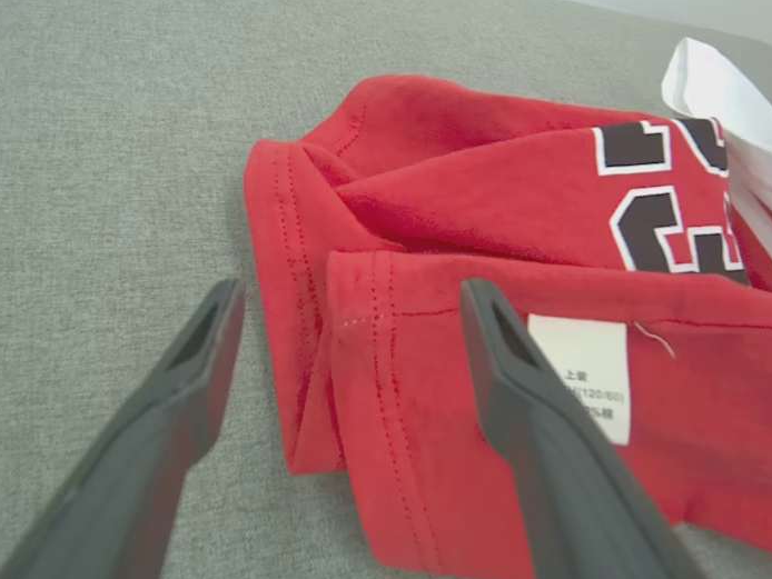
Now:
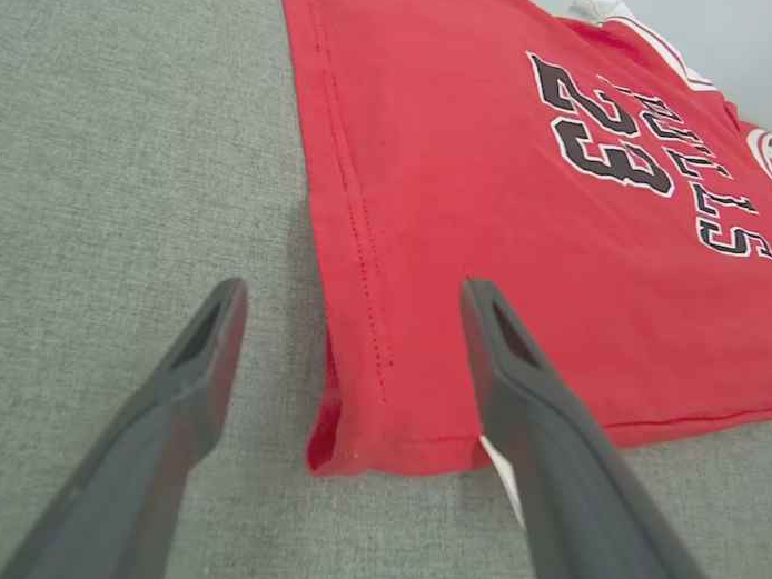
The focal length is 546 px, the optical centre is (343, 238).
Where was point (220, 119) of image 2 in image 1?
out of view
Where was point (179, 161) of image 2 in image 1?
out of view
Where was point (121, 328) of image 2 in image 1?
out of view
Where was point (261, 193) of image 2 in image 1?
out of view
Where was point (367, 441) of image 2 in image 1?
out of view
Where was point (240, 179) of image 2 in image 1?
out of view
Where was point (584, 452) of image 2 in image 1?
on the gripper
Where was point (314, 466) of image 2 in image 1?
out of view
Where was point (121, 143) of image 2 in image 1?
out of view
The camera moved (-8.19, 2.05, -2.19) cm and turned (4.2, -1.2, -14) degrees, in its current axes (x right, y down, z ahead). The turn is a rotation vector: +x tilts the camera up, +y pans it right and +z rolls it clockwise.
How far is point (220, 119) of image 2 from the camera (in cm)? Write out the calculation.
Match in image 1: out of view, so can't triangulate
Depth by eye ≈ 19.2 cm
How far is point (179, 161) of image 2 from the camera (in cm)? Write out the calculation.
Match in image 1: out of view, so can't triangulate
Depth by eye ≈ 17.6 cm
